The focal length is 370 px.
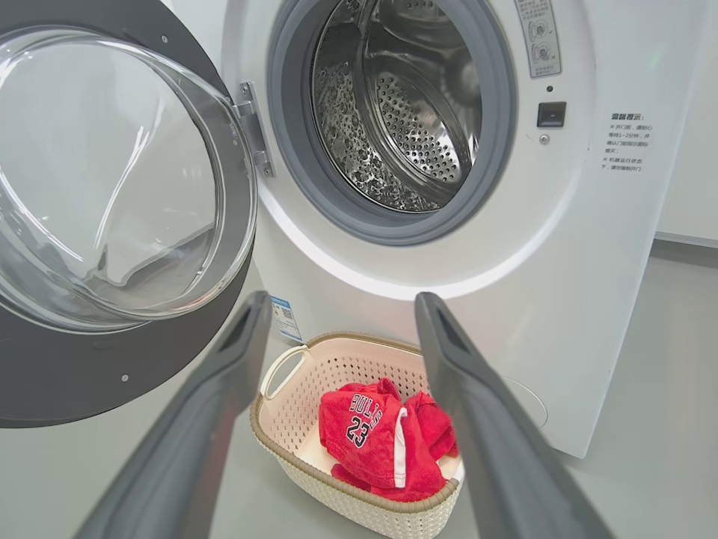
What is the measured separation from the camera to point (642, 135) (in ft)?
0.90

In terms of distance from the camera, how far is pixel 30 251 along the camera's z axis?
25.3 centimetres

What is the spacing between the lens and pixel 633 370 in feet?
2.02

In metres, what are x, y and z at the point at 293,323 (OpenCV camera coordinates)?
(-0.130, 0.105, 0.710)

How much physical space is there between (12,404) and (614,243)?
50.1cm

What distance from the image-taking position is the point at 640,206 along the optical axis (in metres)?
0.30

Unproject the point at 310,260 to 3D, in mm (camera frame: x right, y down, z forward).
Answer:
(-78, -14, 575)

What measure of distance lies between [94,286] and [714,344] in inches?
34.86

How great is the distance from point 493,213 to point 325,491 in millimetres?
350

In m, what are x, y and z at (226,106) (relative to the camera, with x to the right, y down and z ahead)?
(-0.162, -0.198, 0.433)

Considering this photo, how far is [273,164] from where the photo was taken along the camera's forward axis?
1.729 ft

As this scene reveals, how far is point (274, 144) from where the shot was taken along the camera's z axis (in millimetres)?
507

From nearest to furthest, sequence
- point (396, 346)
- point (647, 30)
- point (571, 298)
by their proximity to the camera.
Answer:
point (647, 30) → point (571, 298) → point (396, 346)

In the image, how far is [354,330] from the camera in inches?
23.74

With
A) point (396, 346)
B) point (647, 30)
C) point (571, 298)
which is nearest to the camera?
point (647, 30)

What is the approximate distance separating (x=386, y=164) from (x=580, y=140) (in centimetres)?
46.9

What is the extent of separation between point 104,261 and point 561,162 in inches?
15.70

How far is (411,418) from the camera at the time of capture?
0.46 metres

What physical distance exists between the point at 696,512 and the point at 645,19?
0.52m

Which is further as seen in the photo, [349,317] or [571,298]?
[349,317]

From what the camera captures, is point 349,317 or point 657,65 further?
point 349,317

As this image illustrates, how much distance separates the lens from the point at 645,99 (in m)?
0.26

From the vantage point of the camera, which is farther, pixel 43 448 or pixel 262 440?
pixel 43 448
